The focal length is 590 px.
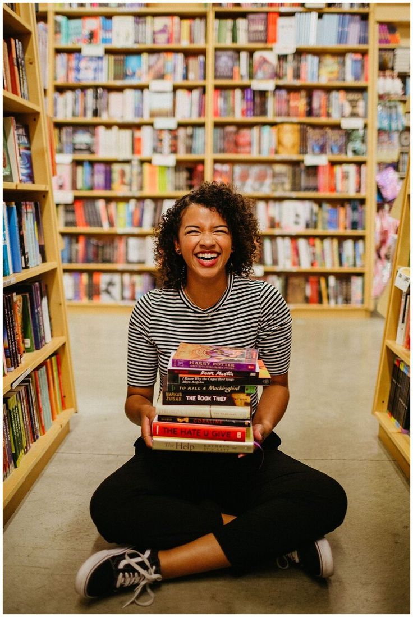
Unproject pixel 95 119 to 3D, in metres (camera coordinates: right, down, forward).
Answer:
(-0.91, -1.55, 4.86)

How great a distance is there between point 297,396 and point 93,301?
8.51ft

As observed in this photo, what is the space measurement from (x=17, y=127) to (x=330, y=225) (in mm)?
3287

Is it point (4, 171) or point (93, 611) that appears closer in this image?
point (93, 611)

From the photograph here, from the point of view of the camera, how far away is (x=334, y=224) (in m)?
4.96

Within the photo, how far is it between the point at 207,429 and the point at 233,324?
0.37 metres

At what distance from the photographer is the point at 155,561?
1.42 meters

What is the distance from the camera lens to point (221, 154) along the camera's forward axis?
15.9 ft

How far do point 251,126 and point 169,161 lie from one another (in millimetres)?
774

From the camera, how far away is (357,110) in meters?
4.83

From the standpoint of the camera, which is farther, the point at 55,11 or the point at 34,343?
the point at 55,11

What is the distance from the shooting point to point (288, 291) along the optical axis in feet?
16.5

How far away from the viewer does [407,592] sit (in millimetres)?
1442

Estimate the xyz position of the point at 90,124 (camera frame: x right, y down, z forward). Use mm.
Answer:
(-989, -1565, 5039)

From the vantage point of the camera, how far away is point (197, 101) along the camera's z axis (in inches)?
190

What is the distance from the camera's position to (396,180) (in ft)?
16.1

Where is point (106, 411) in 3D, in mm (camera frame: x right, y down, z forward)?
(-464, 479, 2754)

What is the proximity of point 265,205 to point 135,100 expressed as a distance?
4.51ft

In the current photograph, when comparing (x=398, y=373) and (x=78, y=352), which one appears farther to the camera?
(x=78, y=352)

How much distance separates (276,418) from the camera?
162 cm

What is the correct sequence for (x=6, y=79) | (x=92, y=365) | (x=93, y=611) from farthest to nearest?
(x=92, y=365) > (x=6, y=79) > (x=93, y=611)

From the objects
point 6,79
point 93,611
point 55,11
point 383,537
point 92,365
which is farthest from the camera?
point 55,11

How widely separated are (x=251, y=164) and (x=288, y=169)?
0.33 metres
